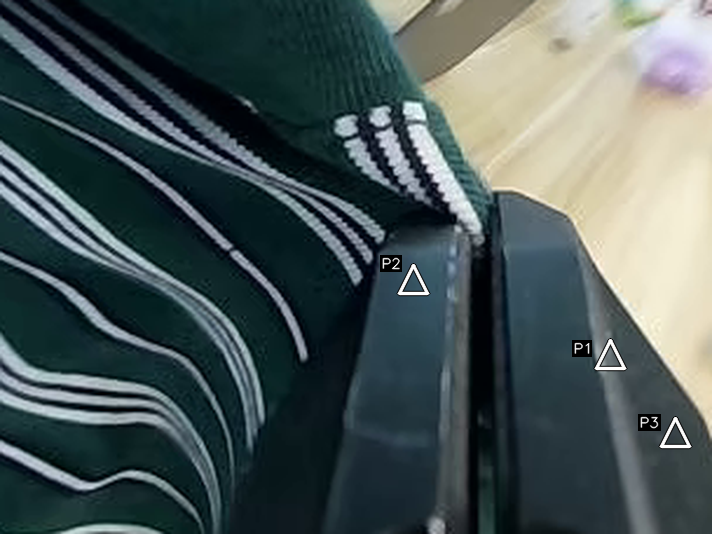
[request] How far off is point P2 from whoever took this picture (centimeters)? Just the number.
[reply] 7.1
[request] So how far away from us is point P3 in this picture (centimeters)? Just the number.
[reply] 5.9
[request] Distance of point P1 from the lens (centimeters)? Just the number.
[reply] 6.3
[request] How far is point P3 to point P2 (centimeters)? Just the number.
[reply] 2.8
